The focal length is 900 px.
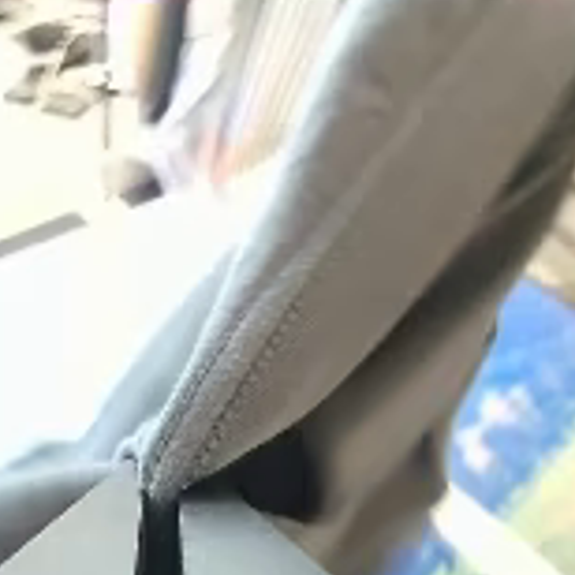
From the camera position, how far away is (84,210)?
1.081 m

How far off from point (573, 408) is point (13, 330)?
0.599 metres

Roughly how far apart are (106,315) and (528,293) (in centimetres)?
50.7

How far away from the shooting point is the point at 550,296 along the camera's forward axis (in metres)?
1.111

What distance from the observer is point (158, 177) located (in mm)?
1153

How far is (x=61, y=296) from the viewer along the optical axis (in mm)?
972

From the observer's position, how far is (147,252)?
1.046 m

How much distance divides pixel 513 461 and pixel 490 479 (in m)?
0.038

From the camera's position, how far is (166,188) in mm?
1135

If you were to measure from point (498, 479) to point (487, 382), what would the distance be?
0.419 ft

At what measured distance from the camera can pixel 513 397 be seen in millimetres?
977

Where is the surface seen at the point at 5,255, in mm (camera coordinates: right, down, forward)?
(-321, -37, 1002)

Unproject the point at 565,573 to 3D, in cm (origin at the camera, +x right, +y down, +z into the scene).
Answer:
(25.0, 25.8, 82.4)

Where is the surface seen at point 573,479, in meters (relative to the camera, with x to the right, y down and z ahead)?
(0.281, 0.191, 0.906)

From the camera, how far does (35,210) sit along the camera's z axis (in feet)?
3.505

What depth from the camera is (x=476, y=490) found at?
875 mm
